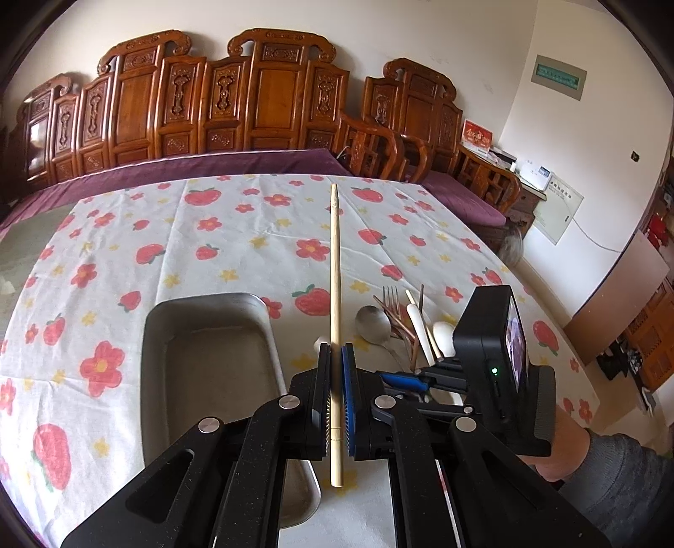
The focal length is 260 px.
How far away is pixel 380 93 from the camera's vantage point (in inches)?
42.82

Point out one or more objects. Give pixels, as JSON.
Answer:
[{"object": "grey sleeve", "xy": [624, 481]}]

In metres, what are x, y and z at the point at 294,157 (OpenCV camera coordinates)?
(-0.183, -0.559, 1.016)

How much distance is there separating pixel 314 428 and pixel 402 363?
0.772ft

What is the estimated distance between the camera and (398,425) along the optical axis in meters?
0.068

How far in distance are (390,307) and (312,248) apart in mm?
153

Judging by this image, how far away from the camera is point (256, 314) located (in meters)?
0.254

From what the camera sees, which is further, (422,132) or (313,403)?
(422,132)

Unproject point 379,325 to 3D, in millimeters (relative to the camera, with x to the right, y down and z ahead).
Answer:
(54, 48, 320)

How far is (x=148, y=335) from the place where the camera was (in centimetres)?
18.9

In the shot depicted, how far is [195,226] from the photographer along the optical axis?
38.9cm

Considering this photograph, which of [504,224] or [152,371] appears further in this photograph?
[504,224]

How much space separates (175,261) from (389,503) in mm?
396

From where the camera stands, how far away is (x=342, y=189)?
0.597 meters

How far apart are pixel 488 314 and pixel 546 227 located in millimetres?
1884

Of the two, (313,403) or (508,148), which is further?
(508,148)

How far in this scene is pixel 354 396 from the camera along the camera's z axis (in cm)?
8.4

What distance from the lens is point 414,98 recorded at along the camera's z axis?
1.138 metres
